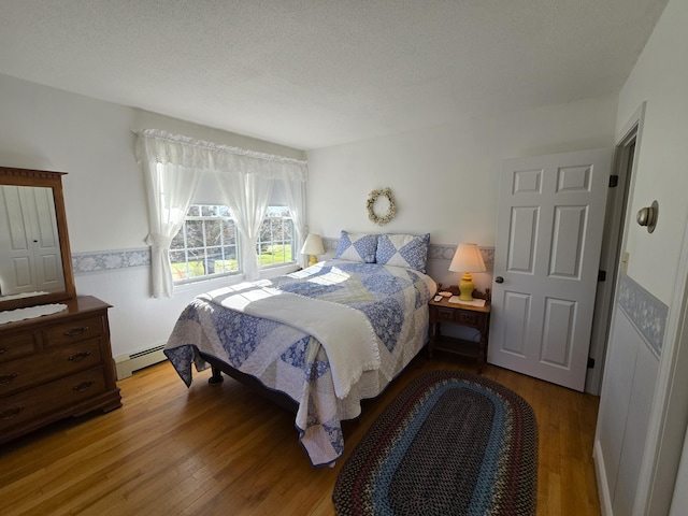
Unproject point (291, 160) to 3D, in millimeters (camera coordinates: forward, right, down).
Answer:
(3924, -702, -1310)

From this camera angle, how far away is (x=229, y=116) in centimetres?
274

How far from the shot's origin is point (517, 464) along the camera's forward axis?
1.65 m

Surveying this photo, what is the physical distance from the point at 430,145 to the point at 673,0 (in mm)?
1955

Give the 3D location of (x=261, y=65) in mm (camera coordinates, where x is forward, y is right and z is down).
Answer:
(1808, -510, -1197)

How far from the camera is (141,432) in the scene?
6.30 feet

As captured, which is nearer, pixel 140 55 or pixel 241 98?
pixel 140 55

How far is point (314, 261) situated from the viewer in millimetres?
4023

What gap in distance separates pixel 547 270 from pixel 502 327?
0.63 m

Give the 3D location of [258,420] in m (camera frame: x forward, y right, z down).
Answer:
(2.03, -0.60, 1.13)

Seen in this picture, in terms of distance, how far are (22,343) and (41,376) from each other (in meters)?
0.25

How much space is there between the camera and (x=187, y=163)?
288 centimetres

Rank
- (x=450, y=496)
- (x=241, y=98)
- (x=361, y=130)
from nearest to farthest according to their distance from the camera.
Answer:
(x=450, y=496)
(x=241, y=98)
(x=361, y=130)

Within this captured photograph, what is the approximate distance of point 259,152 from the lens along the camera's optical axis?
3.55 metres

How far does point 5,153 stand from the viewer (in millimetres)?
1997

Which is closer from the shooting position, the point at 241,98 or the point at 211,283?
the point at 241,98

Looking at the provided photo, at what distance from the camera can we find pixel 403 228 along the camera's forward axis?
338 centimetres

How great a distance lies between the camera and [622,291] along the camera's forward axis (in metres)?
1.50

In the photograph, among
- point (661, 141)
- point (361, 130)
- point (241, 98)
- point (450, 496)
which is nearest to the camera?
point (661, 141)

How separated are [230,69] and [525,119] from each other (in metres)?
2.45

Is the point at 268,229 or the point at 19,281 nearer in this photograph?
the point at 19,281

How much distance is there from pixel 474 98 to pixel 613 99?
102 centimetres

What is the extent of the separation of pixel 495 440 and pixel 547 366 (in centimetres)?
105
